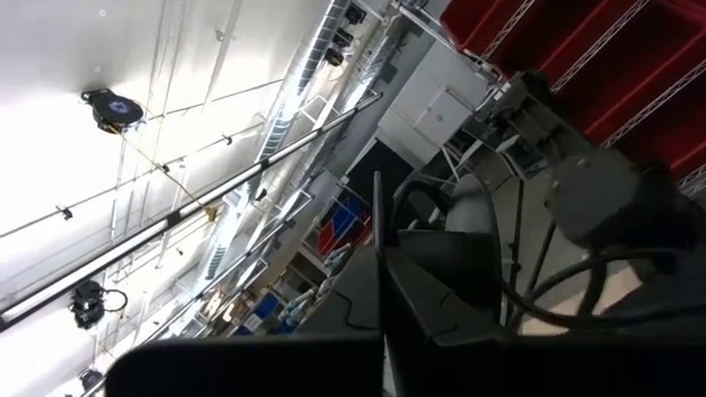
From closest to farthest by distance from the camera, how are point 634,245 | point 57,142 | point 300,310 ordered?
point 634,245 < point 57,142 < point 300,310

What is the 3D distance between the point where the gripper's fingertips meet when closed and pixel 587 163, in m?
0.225

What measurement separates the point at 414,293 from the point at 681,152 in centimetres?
185.2

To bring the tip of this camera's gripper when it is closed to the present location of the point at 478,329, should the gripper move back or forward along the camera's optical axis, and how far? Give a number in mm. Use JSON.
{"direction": "back", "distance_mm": 50}

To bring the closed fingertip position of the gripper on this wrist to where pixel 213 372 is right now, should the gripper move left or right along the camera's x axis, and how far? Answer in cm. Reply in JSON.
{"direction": "left", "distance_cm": 2.4}

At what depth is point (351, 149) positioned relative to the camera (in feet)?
18.649

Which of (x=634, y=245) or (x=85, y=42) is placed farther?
(x=85, y=42)

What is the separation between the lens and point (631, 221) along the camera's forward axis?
0.231m

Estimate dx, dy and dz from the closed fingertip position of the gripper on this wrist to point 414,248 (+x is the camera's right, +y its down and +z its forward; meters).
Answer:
(0.009, -0.004, 0.008)

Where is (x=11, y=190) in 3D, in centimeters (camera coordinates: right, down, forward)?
(-239.3, -8.0, 245.7)

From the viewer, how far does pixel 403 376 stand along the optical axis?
82 millimetres

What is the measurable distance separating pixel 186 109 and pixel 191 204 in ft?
3.322

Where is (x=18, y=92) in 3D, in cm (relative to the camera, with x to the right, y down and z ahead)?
(-200.9, -65.4, 210.4)

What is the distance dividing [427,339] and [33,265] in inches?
162.63

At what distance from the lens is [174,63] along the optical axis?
295.4 centimetres

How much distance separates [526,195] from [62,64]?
3.975 m

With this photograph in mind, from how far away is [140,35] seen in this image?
8.325ft

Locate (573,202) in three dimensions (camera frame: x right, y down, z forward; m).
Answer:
(0.159, 0.000, 0.258)

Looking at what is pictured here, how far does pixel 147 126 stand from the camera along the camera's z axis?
124.21 inches

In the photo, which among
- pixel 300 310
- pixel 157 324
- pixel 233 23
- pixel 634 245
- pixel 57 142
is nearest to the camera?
pixel 634 245

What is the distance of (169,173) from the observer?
12.208ft

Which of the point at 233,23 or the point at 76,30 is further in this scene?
the point at 233,23

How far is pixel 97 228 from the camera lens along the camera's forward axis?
3.456m

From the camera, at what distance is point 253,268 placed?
17.945 ft

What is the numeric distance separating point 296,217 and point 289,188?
485 millimetres

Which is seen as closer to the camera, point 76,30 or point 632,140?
point 632,140

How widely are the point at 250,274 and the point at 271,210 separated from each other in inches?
40.62
